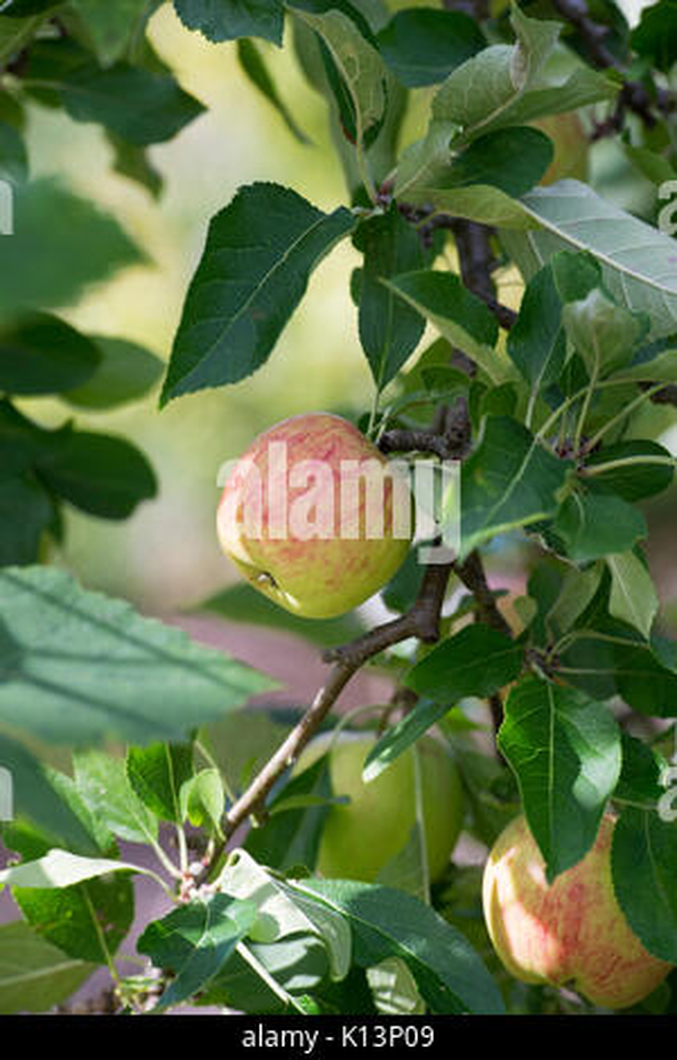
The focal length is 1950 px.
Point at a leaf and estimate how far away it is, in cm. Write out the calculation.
Position in the image: (249, 285)
Edge pixels: (165, 402), (301, 199)
Apparent size = √((301 - 165)² + (402 - 199)²) = 244 px
True size ≈ 8.3 cm
Depth = focal length × true size / apparent size = 1950 × 8.3 / 244 = 66.3 cm
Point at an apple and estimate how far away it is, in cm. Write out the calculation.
Position in the image: (317, 515)
Edge pixels: (283, 422), (348, 610)
Apparent size = √((348 - 283)² + (610 - 422)²) = 199 px
True size ≈ 6.8 cm
Depth = focal length × true size / apparent size = 1950 × 6.8 / 199 = 66.6 cm
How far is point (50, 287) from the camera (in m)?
0.399
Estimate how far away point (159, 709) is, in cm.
46.0
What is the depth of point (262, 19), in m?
0.668
